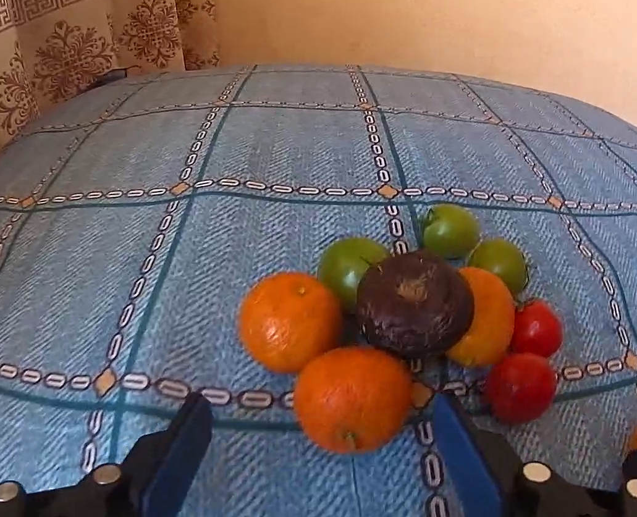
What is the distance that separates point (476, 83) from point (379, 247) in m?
0.38

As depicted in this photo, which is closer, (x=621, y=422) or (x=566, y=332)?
(x=621, y=422)

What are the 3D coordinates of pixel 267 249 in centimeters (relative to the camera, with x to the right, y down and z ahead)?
(-2.5, -0.5, 18.9)

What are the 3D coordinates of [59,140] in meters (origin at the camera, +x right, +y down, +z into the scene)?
(-0.240, -0.117, 0.282)

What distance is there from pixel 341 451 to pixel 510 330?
0.270 ft

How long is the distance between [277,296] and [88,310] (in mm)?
101

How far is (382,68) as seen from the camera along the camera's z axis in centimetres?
42.5

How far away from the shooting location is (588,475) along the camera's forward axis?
10.7 cm

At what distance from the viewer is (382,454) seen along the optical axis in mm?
121

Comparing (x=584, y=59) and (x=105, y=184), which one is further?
(x=584, y=59)

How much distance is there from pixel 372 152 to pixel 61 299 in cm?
21.7

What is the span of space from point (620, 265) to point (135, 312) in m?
0.28

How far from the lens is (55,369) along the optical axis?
135 millimetres

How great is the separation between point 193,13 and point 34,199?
82.4 cm

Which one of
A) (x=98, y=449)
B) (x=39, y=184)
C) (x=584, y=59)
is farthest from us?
(x=584, y=59)

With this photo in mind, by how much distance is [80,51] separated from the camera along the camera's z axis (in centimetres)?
40.8

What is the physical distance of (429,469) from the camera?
11.5cm

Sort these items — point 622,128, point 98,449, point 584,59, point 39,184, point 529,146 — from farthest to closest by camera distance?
point 584,59 > point 622,128 > point 529,146 > point 39,184 > point 98,449

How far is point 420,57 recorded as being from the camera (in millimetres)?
924

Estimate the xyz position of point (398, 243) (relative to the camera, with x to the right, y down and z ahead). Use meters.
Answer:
(0.042, -0.008, 0.199)

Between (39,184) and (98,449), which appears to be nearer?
(98,449)

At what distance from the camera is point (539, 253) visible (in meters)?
0.20

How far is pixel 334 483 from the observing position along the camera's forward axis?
0.374 feet
